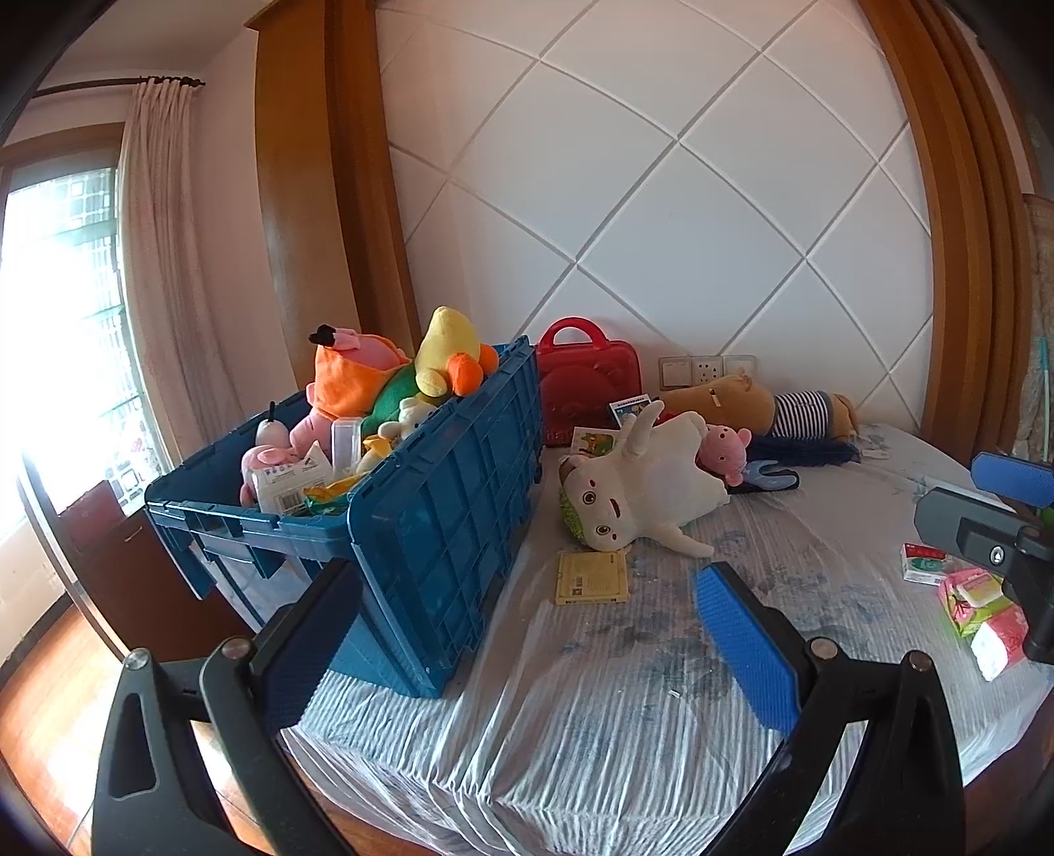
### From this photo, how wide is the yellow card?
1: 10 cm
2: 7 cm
1: 10 cm

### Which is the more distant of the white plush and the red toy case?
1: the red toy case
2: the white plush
1: the red toy case

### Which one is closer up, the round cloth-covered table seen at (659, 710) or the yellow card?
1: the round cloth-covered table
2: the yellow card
1: the round cloth-covered table

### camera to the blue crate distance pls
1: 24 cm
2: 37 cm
2: 37 cm

